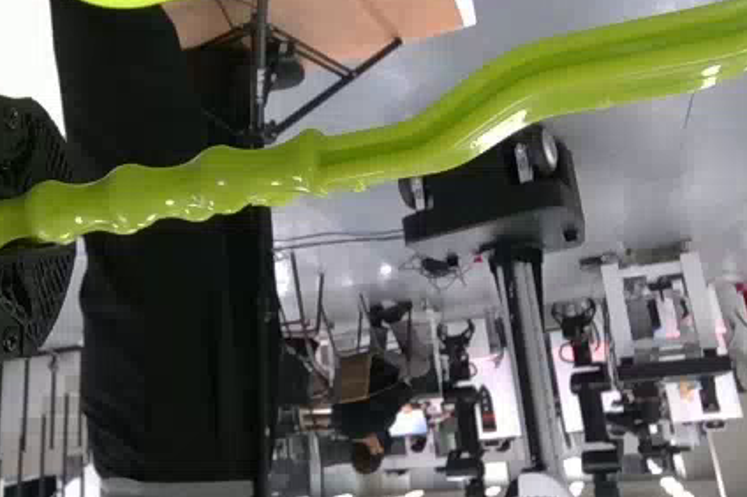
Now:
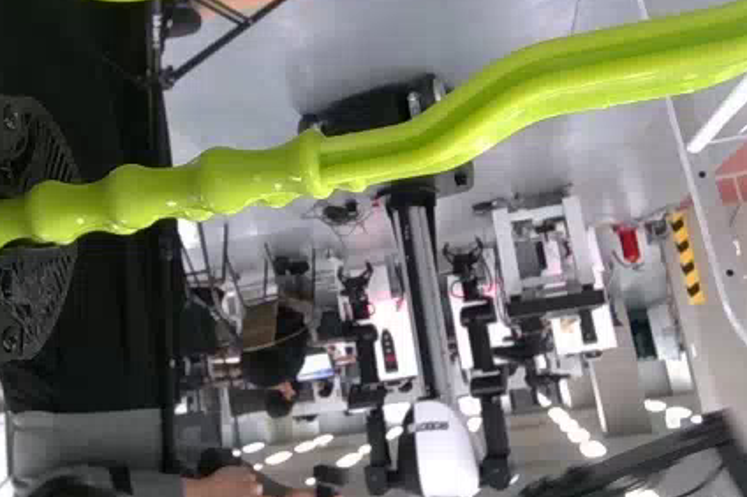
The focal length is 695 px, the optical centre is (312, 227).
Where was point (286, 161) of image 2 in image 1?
moved
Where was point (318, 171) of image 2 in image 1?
moved
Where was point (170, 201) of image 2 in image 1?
moved
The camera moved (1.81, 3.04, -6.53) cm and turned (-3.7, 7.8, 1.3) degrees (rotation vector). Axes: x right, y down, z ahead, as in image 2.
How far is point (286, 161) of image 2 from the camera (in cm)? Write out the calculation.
Match in image 1: it moved, so can't triangulate
Depth ≈ 15.4 cm
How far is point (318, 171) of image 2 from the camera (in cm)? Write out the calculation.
Match in image 1: it moved, so can't triangulate
Depth ≈ 15.4 cm
